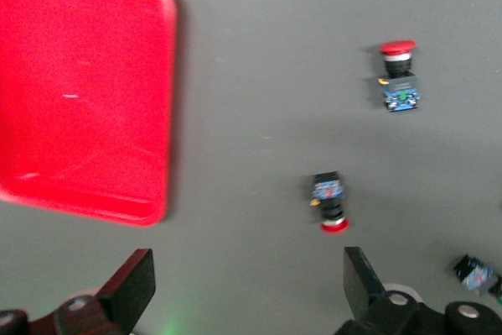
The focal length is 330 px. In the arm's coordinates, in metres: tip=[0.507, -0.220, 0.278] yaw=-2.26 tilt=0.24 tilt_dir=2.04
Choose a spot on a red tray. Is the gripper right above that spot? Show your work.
Red tray: pixel (85, 92)
Where the gripper would land: (282, 128)
Gap right in the image ≈ -0.269 m
Gap up in the image ≈ 0.052 m
Image right, in the arm's axes = (cos(yaw), sin(yaw)) = (cos(-2.26), sin(-2.26)) = (-0.636, -0.772)
Image up, in the arm's axes = (-sin(yaw), cos(yaw)) = (0.772, -0.636)
Move = gap right × image right + gap up × image up = -0.269 × (-0.636, -0.772) + 0.052 × (0.772, -0.636) = (0.211, 0.175) m
New position = tip + move = (0.507, -0.220) + (0.211, 0.175) = (0.718, -0.045) m
Distance to move = √(0.211² + 0.175²) = 0.274 m
Lined up (within 0.02 m)? 0.274 ≥ 0.02, so no
